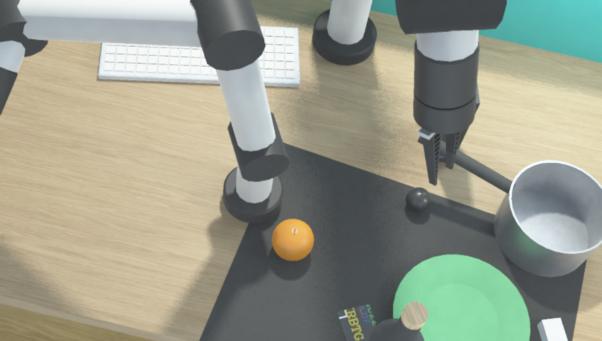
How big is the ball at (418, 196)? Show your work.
True size: about 4.1 cm
Endpoints: (418, 187), (418, 212)
Apparent size = 212 - 187 = 25 px
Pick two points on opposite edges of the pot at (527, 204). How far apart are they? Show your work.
True size: about 17.3 cm
Endpoints: (520, 268), (532, 163)
Apparent size = sqrt((532 - 520)^2 + (268 - 163)^2) = 106 px
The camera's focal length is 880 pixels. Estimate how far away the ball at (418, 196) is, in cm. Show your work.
Distance from the camera = focal length * true size / apparent size = 880 * 4.1 / 25 = 144.3 cm
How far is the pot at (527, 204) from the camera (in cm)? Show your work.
Distance from the camera = focal length * true size / apparent size = 880 * 17.3 / 106 = 143.6 cm
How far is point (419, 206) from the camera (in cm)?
145.8
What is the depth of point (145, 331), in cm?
133.5
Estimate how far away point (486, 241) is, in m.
1.474
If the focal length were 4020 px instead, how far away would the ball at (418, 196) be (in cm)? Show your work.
Distance from the camera = focal length * true size / apparent size = 4020 * 4.1 / 25 = 659.3 cm
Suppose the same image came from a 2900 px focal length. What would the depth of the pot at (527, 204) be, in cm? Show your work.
Distance from the camera = focal length * true size / apparent size = 2900 * 17.3 / 106 = 473.3 cm
